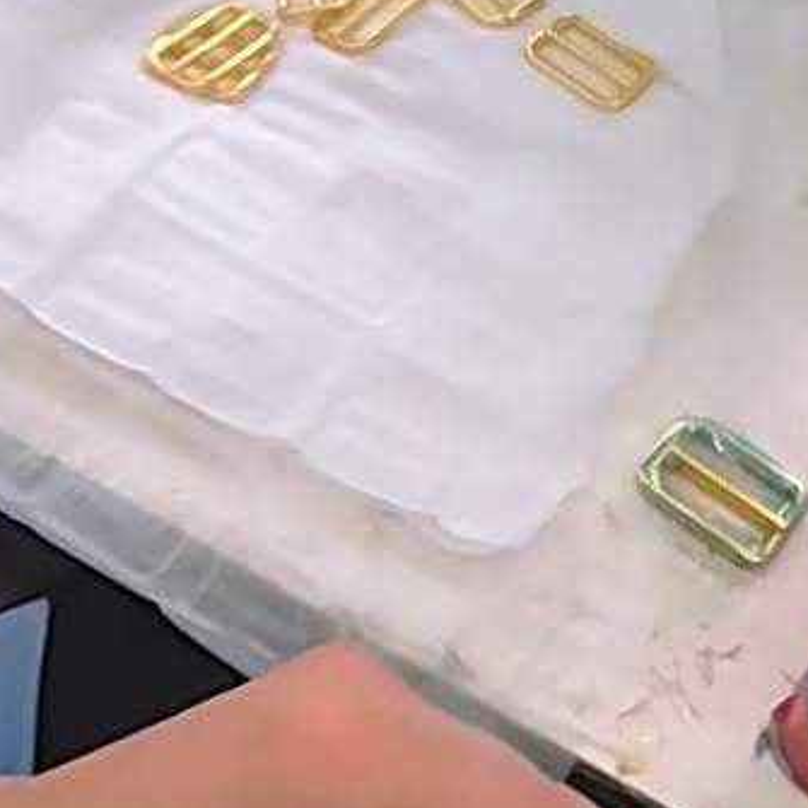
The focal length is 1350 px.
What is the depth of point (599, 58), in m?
0.492
